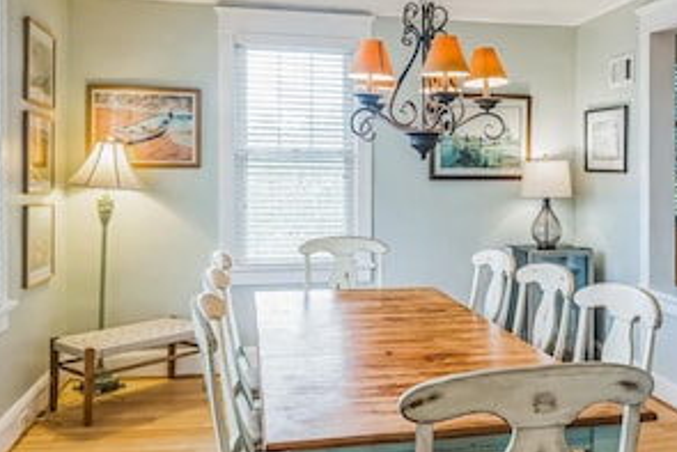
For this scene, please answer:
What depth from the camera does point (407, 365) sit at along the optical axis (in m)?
2.22

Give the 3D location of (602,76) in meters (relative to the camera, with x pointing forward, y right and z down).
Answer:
(4.65, 1.88, -1.06)

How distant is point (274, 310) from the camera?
3183 mm

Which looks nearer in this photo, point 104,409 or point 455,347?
point 455,347

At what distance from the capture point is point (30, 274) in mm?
3868

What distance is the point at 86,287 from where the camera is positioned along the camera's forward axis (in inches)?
187

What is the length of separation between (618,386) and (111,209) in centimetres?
383

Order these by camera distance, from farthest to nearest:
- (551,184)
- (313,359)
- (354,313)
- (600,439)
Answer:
1. (551,184)
2. (354,313)
3. (313,359)
4. (600,439)

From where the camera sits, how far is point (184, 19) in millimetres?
4688

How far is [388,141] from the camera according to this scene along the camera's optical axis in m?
4.91

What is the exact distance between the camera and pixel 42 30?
13.0 feet

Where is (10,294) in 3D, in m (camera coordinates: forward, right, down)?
(3.65, -1.59, 0.32)

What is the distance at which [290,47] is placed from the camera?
4.80m

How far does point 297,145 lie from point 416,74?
0.99 meters

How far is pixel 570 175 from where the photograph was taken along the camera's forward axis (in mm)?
4858

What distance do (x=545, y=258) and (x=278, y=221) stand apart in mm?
1865

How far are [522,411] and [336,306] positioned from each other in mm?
1993

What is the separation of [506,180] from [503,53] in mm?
949

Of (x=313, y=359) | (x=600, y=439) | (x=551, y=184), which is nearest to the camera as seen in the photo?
(x=600, y=439)

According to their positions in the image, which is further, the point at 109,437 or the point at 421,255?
the point at 421,255

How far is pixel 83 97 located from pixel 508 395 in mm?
4036

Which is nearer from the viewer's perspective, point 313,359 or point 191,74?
point 313,359

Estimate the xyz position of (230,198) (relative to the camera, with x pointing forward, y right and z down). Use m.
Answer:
(4.79, -0.71, -0.20)
